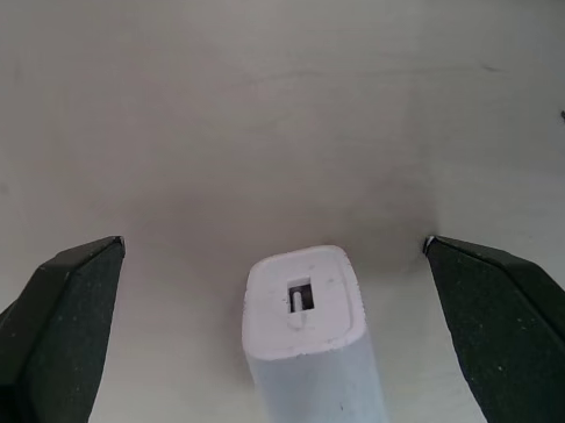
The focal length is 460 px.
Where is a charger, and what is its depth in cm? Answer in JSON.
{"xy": [307, 332], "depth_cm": 8.7}
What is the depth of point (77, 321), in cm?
7.4
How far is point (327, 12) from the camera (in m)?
0.091
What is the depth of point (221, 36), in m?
0.094
